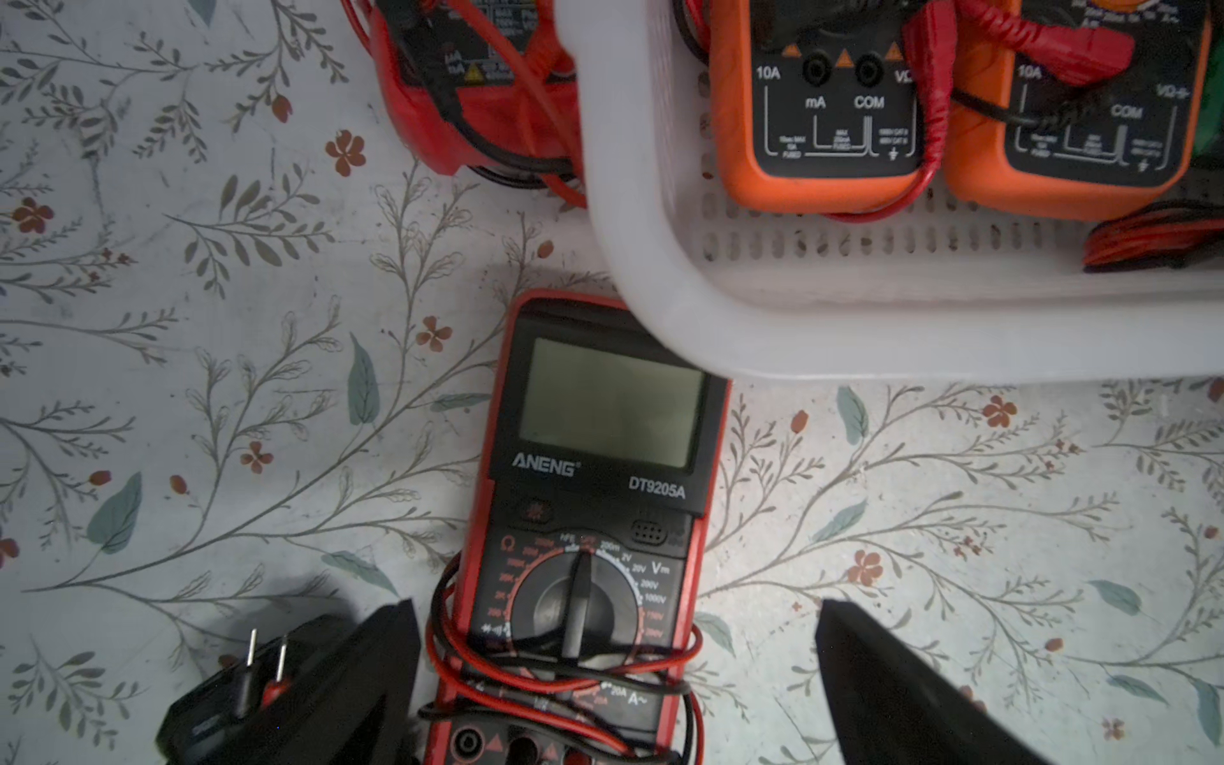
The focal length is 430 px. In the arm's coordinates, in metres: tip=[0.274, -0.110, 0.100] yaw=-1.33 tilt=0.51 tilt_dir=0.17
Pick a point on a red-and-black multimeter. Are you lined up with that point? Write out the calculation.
Red-and-black multimeter: at (575, 585)
Going straight down, the gripper lands at: (605, 542)
Offset right in the picture ≈ -0.010 m
Offset up in the picture ≈ -0.013 m
Picture right, in the arm's axes = (cos(yaw), sin(yaw)) = (cos(-1.33), sin(-1.33)) = (0.238, -0.971)
Picture up, in the arm's axes = (-sin(yaw), cos(yaw)) = (0.971, 0.238)
Move = offset right × picture right + offset up × picture up = -0.010 × (0.238, -0.971) + (-0.013) × (0.971, 0.238) = (-0.015, 0.007) m
Goal = tip + move = (0.274, -0.110) + (-0.015, 0.007) = (0.259, -0.103) m
Length of the move = √((-0.015)² + 0.007²) = 0.017 m
Lined up (within 0.02 m)? 0.017 < 0.02, so yes
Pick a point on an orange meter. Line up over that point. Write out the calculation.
Orange meter: at (1085, 152)
Going straight down, the gripper lands at: (605, 542)
Offset right in the picture ≈ 0.166 m
Offset up in the picture ≈ 0.126 m
Picture right, in the arm's axes = (cos(yaw), sin(yaw)) = (cos(-1.33), sin(-1.33)) = (0.238, -0.971)
Picture up, in the arm's axes = (-sin(yaw), cos(yaw)) = (0.971, 0.238)
Move = offset right × picture right + offset up × picture up = 0.166 × (0.238, -0.971) + 0.126 × (0.971, 0.238) = (0.162, -0.131) m
Goal = tip + move = (0.274, -0.110) + (0.162, -0.131) = (0.436, -0.241) m
Length of the move = √(0.162² + (-0.131)²) = 0.208 m
Already lined up (within 0.02 m)? 0.208 ≥ 0.02, so no
